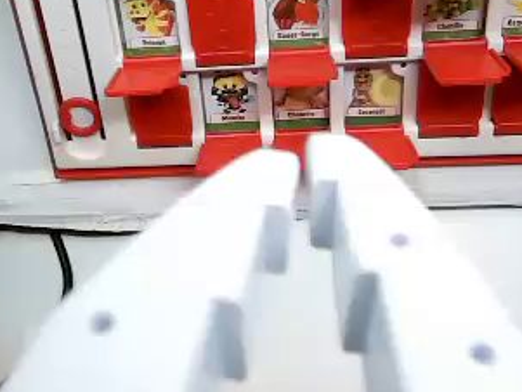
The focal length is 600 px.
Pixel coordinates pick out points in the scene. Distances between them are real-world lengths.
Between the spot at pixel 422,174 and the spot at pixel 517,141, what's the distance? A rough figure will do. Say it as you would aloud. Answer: four centimetres
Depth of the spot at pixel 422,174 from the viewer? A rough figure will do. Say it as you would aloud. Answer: twenty-eight centimetres
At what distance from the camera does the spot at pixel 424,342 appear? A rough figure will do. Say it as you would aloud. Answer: seven centimetres
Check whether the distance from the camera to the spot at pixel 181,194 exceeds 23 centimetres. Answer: yes
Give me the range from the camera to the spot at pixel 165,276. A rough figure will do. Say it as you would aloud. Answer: seven centimetres
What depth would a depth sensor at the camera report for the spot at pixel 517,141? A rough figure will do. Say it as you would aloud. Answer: twenty-seven centimetres
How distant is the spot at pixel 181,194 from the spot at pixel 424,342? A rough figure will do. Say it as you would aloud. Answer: twenty-three centimetres
